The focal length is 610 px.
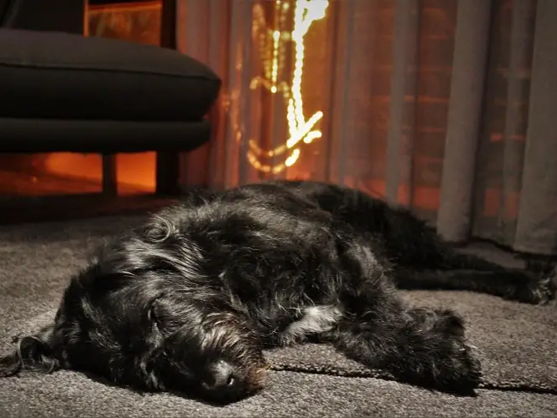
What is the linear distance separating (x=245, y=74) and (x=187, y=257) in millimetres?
1562

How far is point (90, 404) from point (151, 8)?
108 inches

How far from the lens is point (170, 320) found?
3.07ft

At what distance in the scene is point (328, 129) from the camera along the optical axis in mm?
2300

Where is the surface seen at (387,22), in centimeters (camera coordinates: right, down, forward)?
(37, -64, 211)

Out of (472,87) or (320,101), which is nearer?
(472,87)

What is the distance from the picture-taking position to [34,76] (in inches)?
74.7

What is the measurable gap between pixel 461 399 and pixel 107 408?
0.54 meters

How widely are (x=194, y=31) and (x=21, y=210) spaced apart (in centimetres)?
106

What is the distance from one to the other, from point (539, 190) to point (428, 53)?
1.91 feet

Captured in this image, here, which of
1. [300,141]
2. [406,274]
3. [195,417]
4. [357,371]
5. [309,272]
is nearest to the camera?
[195,417]

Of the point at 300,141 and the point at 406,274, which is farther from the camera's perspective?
the point at 300,141

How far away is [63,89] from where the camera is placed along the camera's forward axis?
1961 mm

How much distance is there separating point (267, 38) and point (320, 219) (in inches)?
50.1

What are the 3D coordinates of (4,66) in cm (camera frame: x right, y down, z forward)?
(-83, -43, 184)

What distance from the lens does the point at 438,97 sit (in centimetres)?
204

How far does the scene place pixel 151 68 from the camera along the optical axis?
7.04 ft

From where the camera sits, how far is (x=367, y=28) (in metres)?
2.11

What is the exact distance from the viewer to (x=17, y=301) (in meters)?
1.38

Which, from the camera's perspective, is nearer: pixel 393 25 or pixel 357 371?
pixel 357 371

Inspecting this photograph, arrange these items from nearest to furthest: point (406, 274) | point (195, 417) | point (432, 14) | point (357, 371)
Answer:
point (195, 417)
point (357, 371)
point (406, 274)
point (432, 14)

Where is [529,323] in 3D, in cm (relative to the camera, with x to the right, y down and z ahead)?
(54, 24, 131)

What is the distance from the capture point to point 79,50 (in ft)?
6.59
